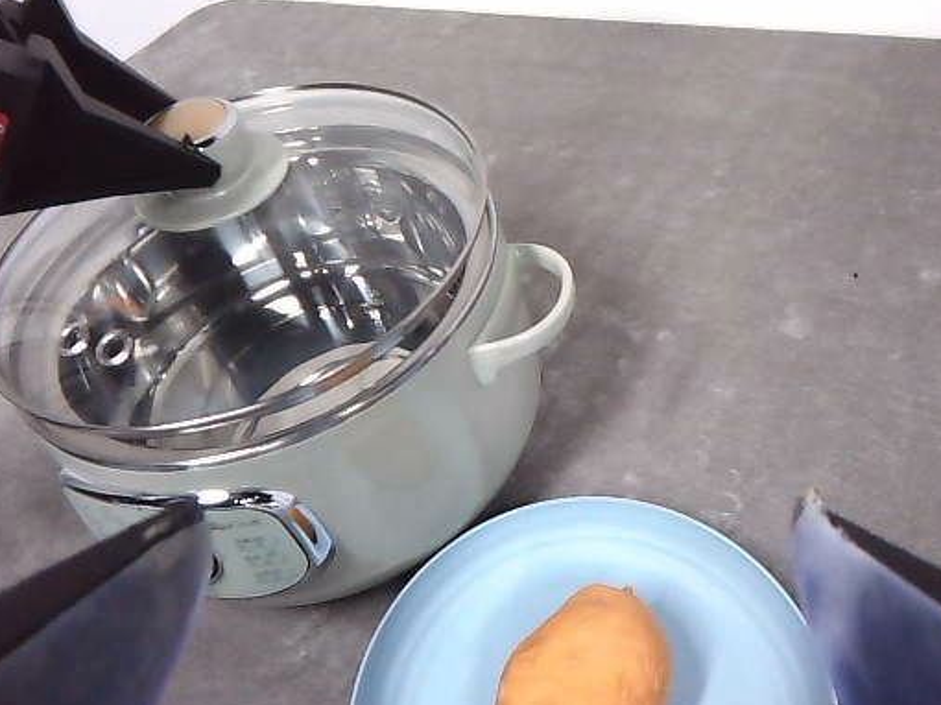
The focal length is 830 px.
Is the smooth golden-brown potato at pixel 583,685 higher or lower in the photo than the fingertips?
lower
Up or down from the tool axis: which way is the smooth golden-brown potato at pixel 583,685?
down
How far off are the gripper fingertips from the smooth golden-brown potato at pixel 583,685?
20.7 centimetres
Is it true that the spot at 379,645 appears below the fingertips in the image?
yes
